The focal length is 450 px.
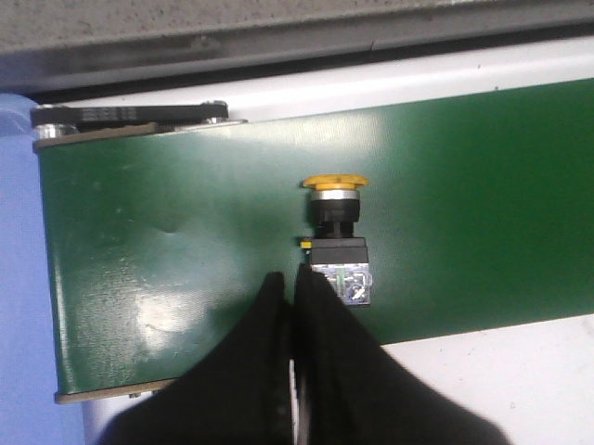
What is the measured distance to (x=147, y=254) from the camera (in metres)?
0.27

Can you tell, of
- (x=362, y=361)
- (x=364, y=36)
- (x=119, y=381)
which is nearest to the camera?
(x=362, y=361)

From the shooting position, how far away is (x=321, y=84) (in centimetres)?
30.6

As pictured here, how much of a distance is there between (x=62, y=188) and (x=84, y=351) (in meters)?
0.10

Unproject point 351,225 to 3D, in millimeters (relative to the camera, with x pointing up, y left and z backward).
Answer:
(-14, -31, -265)

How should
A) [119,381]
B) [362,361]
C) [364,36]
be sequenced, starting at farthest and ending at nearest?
[364,36], [119,381], [362,361]

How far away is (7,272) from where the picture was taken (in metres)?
0.33

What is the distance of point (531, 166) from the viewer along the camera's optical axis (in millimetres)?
286

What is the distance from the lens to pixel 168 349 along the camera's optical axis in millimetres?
268

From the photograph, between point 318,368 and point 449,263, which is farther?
point 449,263

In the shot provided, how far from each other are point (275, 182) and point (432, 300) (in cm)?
11.9

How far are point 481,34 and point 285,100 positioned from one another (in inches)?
5.28

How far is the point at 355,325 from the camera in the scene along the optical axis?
3.50 inches

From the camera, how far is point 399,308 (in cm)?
27.5

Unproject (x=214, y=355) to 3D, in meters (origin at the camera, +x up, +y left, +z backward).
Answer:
(-0.026, 0.014, -0.078)

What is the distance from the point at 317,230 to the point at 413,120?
0.09 metres

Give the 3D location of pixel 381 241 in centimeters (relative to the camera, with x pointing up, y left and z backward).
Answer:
(-2.4, -5.1, -27.8)

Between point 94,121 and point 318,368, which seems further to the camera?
point 94,121

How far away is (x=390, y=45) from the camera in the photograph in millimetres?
297

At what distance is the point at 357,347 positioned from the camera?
0.08 metres

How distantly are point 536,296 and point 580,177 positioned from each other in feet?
0.26

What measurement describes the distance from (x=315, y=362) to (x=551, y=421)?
34.2 cm

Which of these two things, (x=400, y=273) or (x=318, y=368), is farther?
(x=400, y=273)
